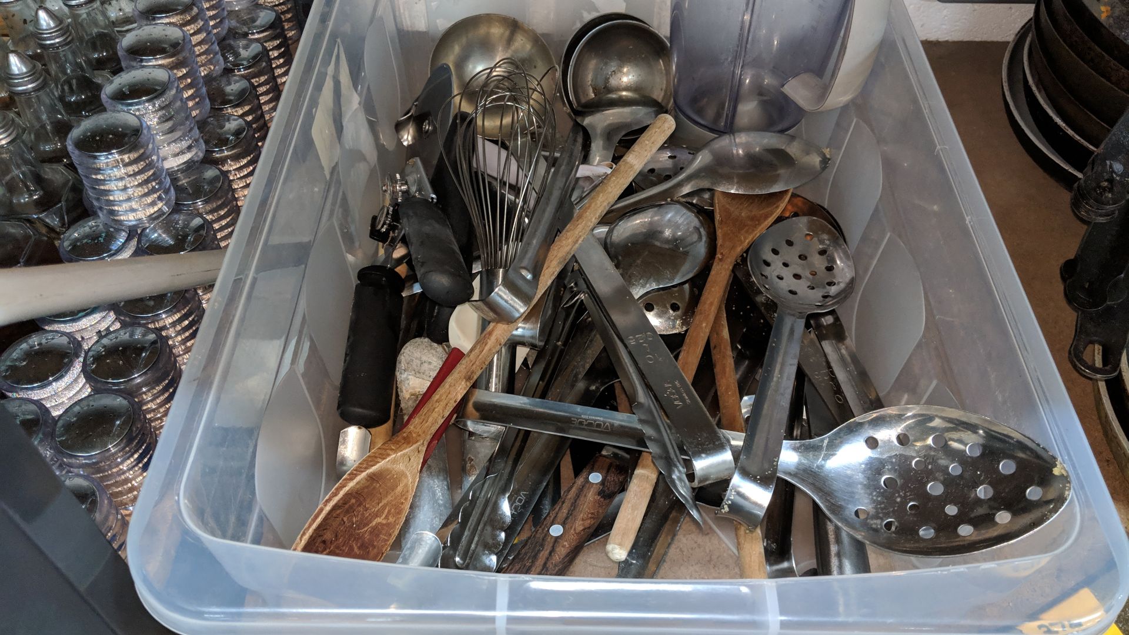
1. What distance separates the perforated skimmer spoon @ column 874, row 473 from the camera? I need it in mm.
~566 mm
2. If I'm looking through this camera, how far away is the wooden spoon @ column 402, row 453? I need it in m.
~0.559 m
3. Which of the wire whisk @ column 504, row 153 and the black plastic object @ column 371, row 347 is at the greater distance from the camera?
the wire whisk
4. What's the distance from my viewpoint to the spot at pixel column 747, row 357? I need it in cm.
~68.8 cm
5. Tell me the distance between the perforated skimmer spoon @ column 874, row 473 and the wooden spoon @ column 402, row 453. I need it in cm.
~26.8 cm
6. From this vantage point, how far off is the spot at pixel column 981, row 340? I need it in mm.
~589 mm
